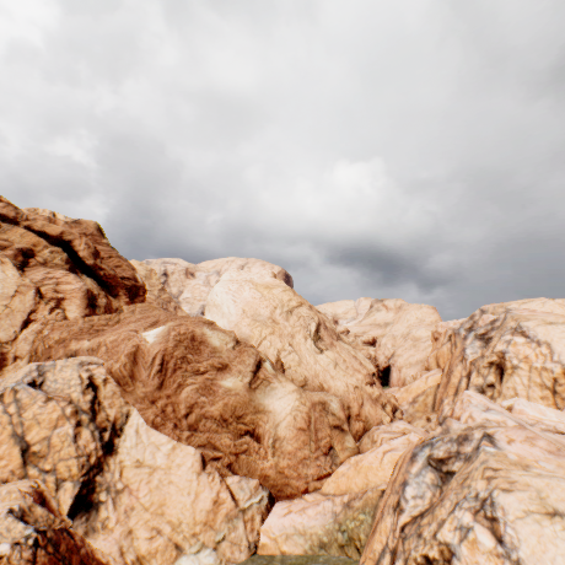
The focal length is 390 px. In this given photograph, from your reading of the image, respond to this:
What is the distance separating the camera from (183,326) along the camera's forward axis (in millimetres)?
30040

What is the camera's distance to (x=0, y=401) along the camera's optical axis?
81.7 ft

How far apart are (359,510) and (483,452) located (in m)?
11.5

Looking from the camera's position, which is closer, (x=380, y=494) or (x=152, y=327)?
(x=380, y=494)

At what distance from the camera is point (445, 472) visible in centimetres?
1567

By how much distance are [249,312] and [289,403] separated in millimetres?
12623

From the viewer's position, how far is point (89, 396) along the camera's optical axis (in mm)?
26350

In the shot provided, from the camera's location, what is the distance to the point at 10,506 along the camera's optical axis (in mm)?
16341

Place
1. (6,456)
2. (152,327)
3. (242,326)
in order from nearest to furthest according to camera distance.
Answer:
(6,456) → (152,327) → (242,326)

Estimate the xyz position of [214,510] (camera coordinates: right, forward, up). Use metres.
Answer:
(-3.75, 24.44, -13.23)

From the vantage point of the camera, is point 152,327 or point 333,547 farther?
point 152,327

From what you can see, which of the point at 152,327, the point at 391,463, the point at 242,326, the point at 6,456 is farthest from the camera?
the point at 242,326

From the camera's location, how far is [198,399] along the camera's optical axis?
28.0 m

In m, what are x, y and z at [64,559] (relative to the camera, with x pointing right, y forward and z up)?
(-7.58, 15.60, -9.78)

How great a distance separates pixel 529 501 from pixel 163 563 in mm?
18637

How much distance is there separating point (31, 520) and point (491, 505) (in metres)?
16.3

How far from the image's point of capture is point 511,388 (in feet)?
104

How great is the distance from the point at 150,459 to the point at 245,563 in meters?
8.17

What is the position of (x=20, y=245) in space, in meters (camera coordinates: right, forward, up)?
(-24.68, 40.33, 3.69)

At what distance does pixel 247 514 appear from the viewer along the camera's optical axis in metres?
25.1

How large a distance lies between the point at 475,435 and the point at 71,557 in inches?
624

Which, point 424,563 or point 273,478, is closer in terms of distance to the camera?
point 424,563

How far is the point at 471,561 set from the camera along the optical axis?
37.3 feet
